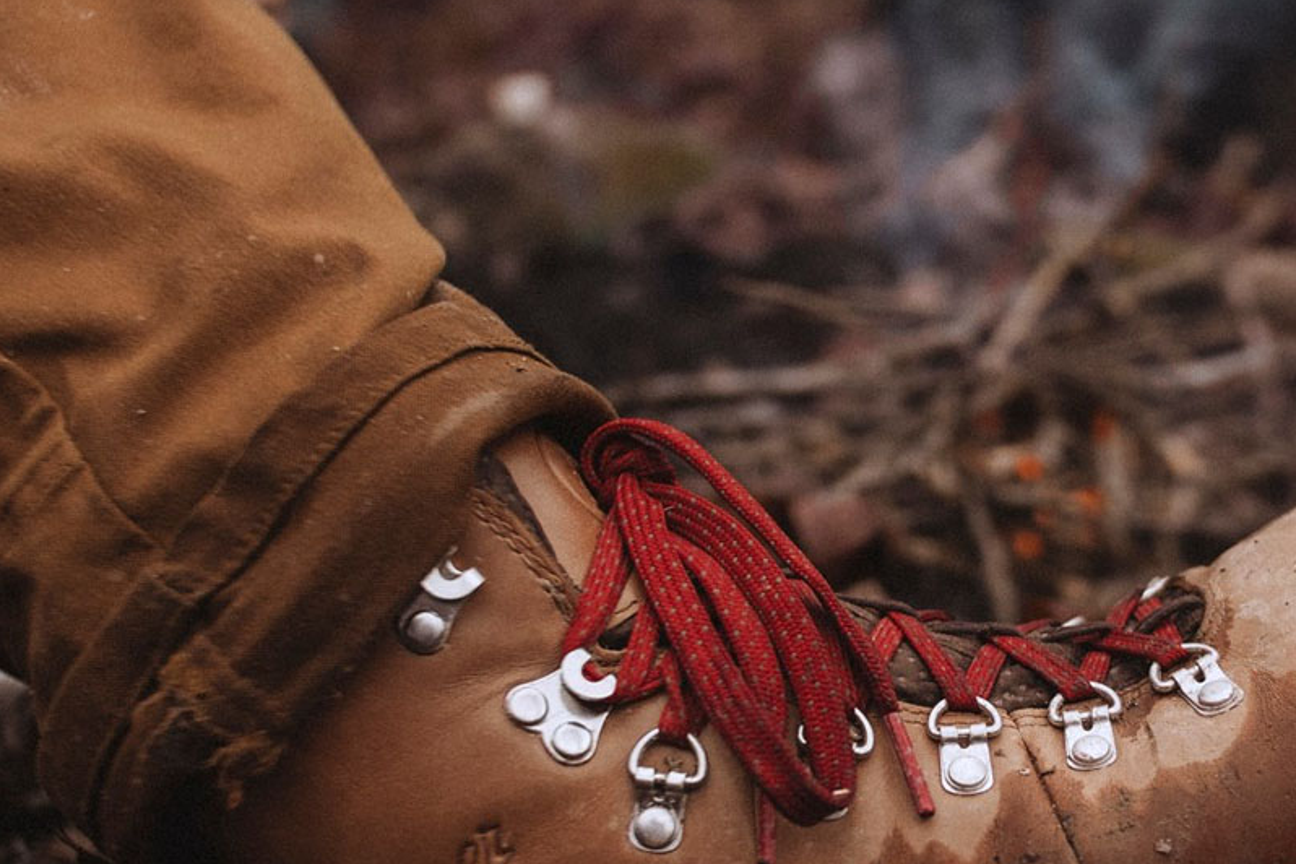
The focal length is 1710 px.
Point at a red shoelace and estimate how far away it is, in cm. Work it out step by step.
Position in the image: (785, 629)
Endpoints: (591, 564), (1183, 658)
Span in pixels = sqrt((1183 - 591)^2 + (658 - 564)^2) = 599 px
Physical span: about 13.7 cm
Distance = focal length * physical span / span in pixels = 1710 * 13.7 / 599 = 39.1 cm
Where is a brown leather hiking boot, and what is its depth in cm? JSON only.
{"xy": [822, 853], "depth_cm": 38.2}
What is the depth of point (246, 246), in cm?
36.9
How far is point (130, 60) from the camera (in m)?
0.390
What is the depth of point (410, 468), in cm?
35.7
